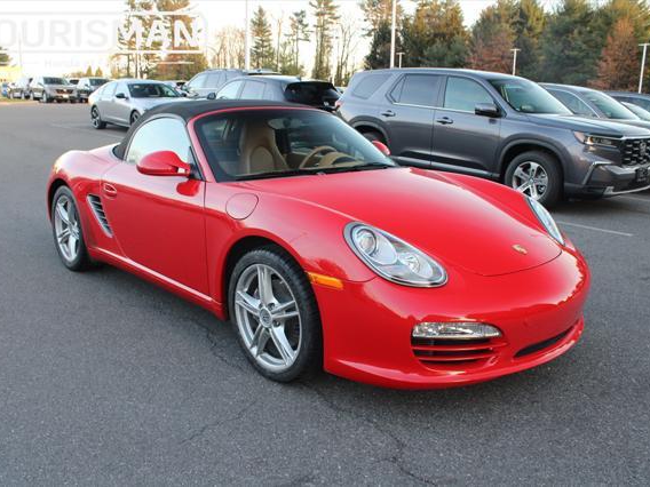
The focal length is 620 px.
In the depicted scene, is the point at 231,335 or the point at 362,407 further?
the point at 231,335

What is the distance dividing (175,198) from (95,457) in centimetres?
168

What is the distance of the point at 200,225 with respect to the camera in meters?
3.61

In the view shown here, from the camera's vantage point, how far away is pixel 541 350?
2971 mm

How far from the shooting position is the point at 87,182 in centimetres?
472

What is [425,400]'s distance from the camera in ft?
10.0

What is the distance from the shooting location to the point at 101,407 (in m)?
3.02

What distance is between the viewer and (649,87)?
6064 cm

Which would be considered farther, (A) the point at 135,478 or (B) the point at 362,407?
(B) the point at 362,407

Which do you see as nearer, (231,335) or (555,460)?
(555,460)

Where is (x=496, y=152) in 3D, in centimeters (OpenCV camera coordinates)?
(240, -128, 869)

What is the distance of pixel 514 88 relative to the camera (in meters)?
9.05

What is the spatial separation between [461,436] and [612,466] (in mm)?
617

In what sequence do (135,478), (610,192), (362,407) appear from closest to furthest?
1. (135,478)
2. (362,407)
3. (610,192)

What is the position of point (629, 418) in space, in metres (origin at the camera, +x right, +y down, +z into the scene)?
(1.43, 0.82, 2.89)

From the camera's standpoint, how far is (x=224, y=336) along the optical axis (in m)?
3.88

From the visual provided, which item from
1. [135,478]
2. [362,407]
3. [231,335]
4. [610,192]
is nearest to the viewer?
[135,478]

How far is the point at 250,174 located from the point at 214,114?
0.57 meters

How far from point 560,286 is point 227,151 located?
6.96 feet

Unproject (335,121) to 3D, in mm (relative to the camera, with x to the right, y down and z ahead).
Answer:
(80, -894, 4562)

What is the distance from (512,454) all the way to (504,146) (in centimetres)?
661

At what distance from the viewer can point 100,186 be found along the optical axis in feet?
14.9

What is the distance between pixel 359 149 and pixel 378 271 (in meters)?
1.82
